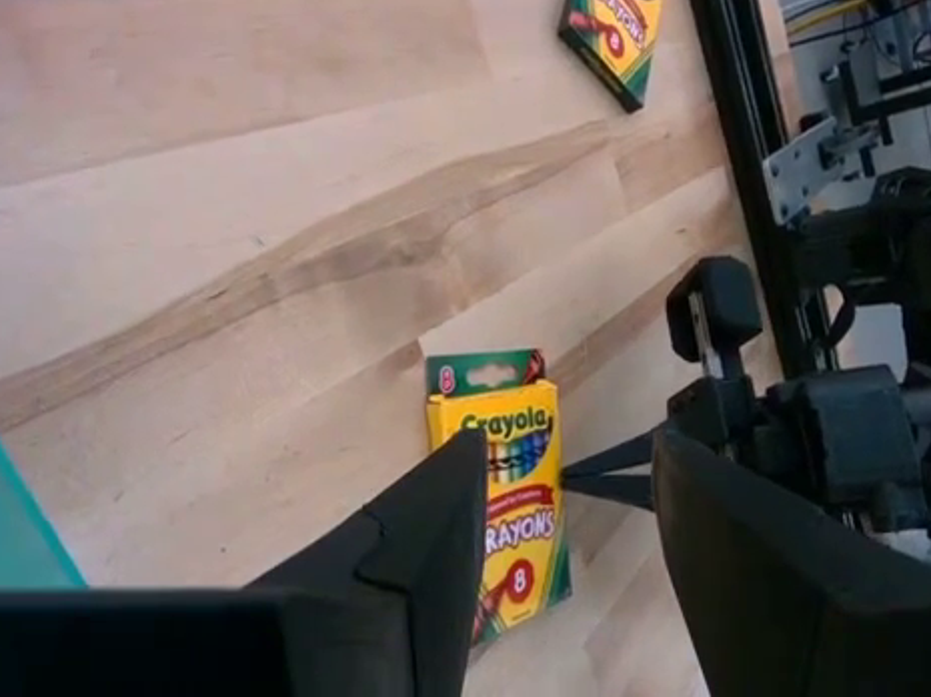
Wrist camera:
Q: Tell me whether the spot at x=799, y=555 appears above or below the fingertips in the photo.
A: The spot at x=799, y=555 appears below the fingertips in the photo.
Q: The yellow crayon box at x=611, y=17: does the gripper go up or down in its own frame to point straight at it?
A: It's up in the gripper's frame.
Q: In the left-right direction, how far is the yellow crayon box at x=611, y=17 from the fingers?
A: I'd say 4 centimetres right.
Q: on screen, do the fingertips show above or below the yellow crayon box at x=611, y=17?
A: In the camera image, the fingertips are below the yellow crayon box at x=611, y=17.
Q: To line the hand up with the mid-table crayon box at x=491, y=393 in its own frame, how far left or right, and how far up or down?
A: Shift 2 centimetres left and 6 centimetres down.
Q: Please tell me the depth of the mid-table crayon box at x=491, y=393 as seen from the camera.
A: Close to 27 centimetres.
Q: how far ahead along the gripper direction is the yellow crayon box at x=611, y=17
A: Roughly 30 centimetres.
